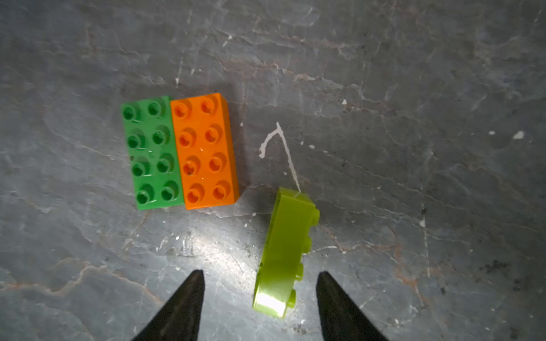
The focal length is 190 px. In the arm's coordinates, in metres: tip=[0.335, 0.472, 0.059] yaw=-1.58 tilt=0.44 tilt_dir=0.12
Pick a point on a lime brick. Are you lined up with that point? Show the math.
Lime brick: pixel (286, 245)
Where the gripper would land: (266, 268)
Error right in the picture ≈ 0.011 m
Error up in the picture ≈ 0.013 m
Picture right, in the arm's axes = (cos(yaw), sin(yaw)) = (cos(-1.58), sin(-1.58)) = (-0.009, -1.000)
Picture up, in the arm's axes = (-sin(yaw), cos(yaw)) = (1.000, -0.009)
Move = error right * picture right + error up * picture up = 0.011 * (-0.009, -1.000) + 0.013 * (1.000, -0.009) = (0.013, -0.011) m
New position = tip + move = (0.335, 0.472) + (0.013, -0.011) = (0.348, 0.461) m
Distance to move = sqrt(0.013^2 + (-0.011)^2) = 0.017 m
Lined up (within 0.02 m)? 0.017 < 0.02, so yes
